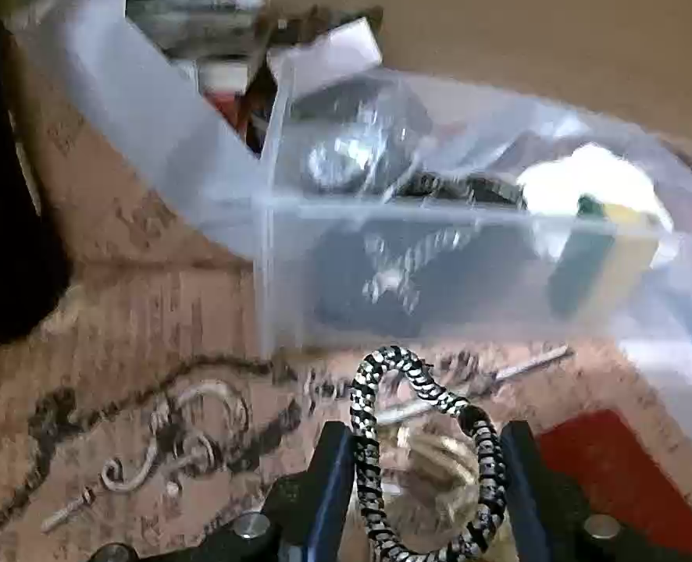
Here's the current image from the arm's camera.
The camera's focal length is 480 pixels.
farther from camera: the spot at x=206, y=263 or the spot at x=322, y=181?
spot at x=206, y=263
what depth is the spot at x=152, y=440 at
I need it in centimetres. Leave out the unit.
16.5
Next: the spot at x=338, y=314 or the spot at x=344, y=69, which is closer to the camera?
spot at x=338, y=314
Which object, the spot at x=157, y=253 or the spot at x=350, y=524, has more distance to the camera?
spot at x=157, y=253
